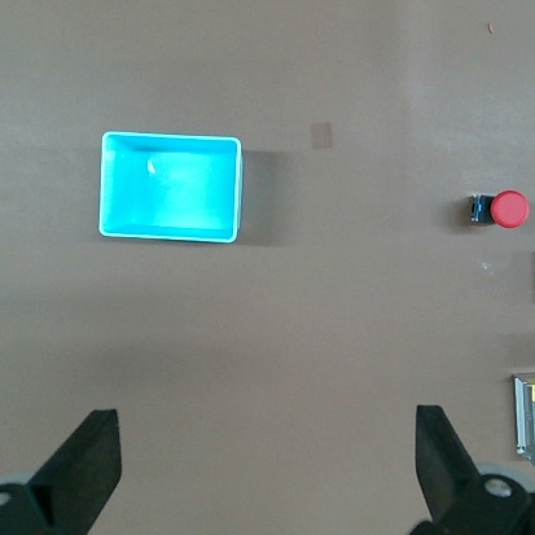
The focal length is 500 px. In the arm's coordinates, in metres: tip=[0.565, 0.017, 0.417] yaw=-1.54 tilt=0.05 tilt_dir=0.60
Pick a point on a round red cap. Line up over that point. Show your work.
Round red cap: pixel (509, 207)
Where the gripper would land: (303, 264)
Gap right in the image ≈ 0.212 m
Gap up in the image ≈ 0.064 m
Image right, in the arm's axes = (cos(yaw), sin(yaw)) = (cos(-1.54), sin(-1.54)) = (0.031, -1.000)
Image up, in the arm's axes = (-sin(yaw), cos(yaw)) = (1.000, 0.031)
Move = gap right × image right + gap up × image up = 0.212 × (0.031, -1.000) + 0.064 × (1.000, 0.031) = (0.071, -0.210) m
Target = tip + move = (0.565, 0.017) + (0.071, -0.210) = (0.636, -0.193) m
Distance to move = √(0.071² + (-0.210)²) = 0.222 m
Lined up before moving (within 0.02 m)? 0.222 ≥ 0.02, so no
